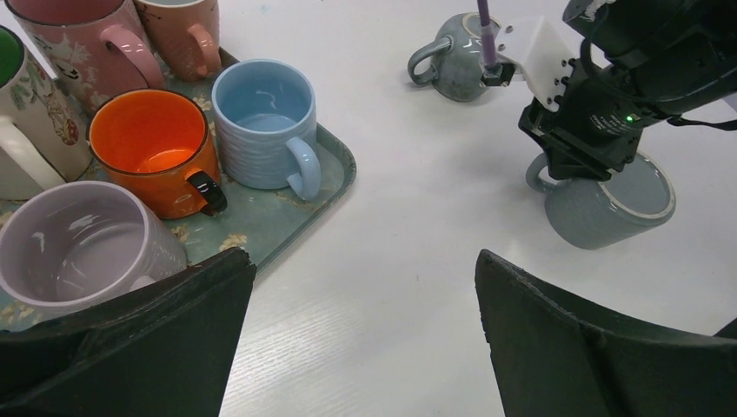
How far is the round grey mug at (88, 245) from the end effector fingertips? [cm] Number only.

30.0

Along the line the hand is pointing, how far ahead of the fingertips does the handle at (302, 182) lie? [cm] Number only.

15.5

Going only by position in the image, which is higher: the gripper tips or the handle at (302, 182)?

the handle at (302, 182)

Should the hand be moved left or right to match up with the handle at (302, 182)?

left

